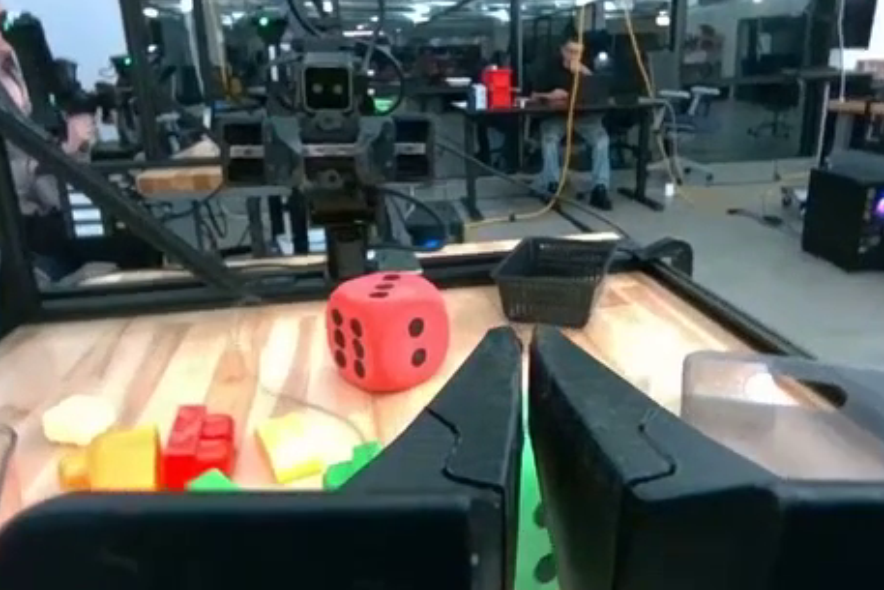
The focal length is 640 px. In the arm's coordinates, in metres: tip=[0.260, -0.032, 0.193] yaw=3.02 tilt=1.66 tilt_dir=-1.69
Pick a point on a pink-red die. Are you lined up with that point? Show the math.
Pink-red die: at (385, 316)
Spot straight below the gripper: below the image
Gap right in the image ≈ -0.092 m
Gap up in the image ≈ 0.369 m
Image right, in the arm's axes = (cos(yaw), sin(yaw)) = (cos(3.02), sin(3.02)) = (-0.993, 0.121)
Image up, in the arm's axes = (-sin(yaw), cos(yaw)) = (-0.121, -0.993)
Move = gap right × image right + gap up × image up = -0.092 × (-0.993, 0.121) + 0.369 × (-0.121, -0.993) = (0.047, -0.378) m
Target = tip + move = (0.260, -0.032) + (0.047, -0.378) = (0.307, -0.410) m
Length of the move = √(0.047² + (-0.378)²) = 0.381 m
Lined up (within 0.02 m)? 0.381 ≥ 0.02, so no
